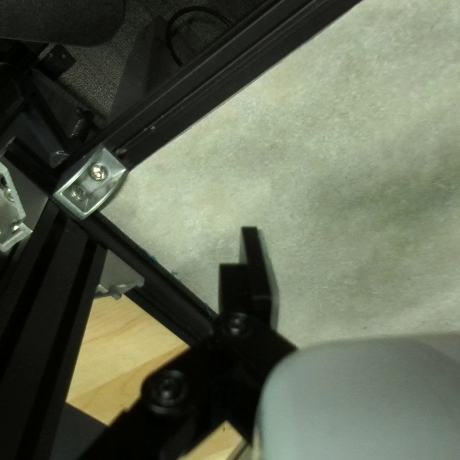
sensor-to-metal corner bracket at column 91, row 182 distance: 23 centimetres
the metal corner bracket at column 91, row 182 tip-to-tip length: 3 centimetres
breadth of the metal corner bracket at column 91, row 182: 2 centimetres
